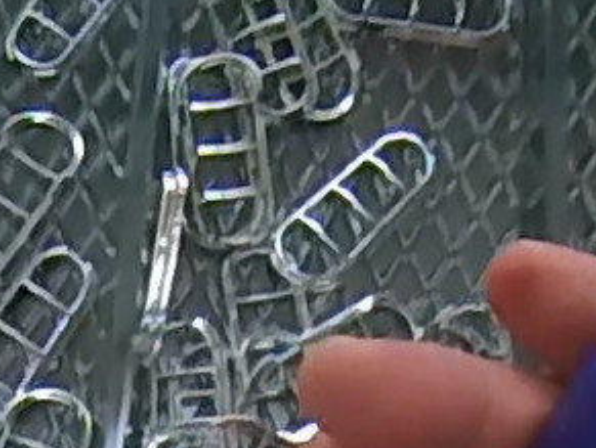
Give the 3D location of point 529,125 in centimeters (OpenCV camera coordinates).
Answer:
(6.2, -2.6, 35.4)

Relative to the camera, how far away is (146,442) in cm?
31.2

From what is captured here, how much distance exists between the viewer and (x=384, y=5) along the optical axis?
0.359 metres

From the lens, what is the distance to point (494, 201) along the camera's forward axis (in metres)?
0.348

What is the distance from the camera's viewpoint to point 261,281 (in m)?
0.342

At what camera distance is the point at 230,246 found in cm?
33.6

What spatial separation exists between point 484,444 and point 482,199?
0.155 meters

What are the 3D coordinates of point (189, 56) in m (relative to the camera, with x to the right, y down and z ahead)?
(-0.029, -0.045, 0.352)

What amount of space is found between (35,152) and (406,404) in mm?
174

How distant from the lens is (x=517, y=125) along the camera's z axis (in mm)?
354

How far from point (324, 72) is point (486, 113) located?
0.149ft

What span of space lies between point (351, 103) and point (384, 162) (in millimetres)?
20

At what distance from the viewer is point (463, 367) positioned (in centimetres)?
20.3

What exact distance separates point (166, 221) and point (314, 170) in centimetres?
5.2

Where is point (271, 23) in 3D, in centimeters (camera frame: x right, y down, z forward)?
(-0.7, -5.4, 35.4)

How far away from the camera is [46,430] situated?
0.326 meters

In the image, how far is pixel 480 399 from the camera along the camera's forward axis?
0.201 metres
